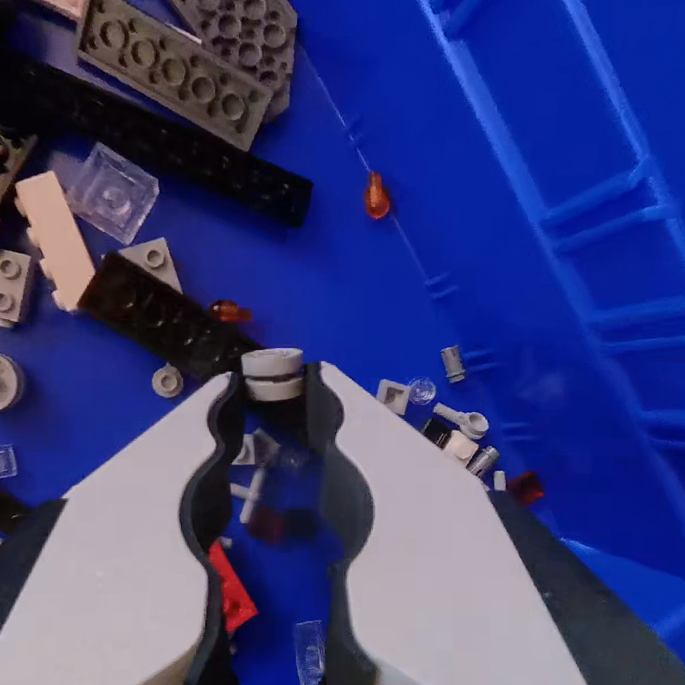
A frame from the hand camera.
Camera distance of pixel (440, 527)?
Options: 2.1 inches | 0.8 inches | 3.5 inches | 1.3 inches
3.5 inches
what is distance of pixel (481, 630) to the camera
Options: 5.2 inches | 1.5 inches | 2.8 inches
2.8 inches
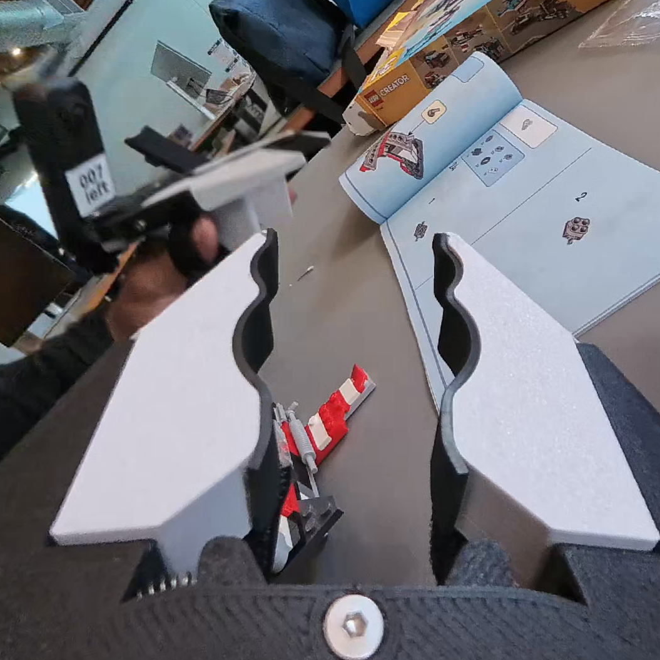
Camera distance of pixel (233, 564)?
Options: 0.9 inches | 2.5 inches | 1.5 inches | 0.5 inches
2.5 inches
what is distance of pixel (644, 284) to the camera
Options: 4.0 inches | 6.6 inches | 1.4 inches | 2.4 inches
6.6 inches
